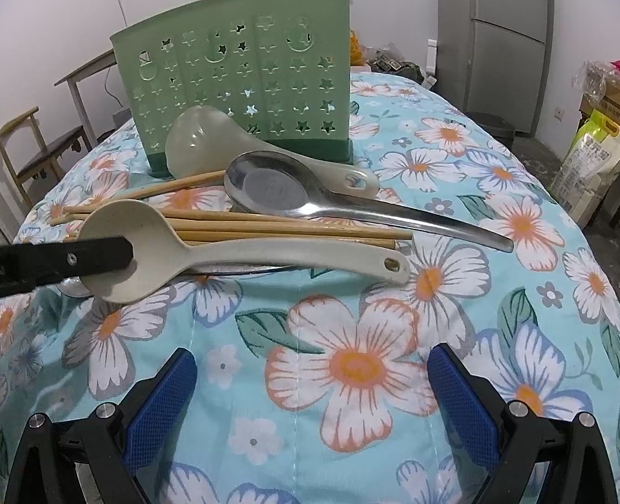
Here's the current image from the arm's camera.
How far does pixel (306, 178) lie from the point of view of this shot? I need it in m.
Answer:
0.179 m
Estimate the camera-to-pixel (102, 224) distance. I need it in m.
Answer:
0.131 m
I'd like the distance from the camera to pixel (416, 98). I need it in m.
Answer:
0.315 m
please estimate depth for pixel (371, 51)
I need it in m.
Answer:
1.637 m
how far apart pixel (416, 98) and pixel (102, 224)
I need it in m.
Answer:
0.362 m
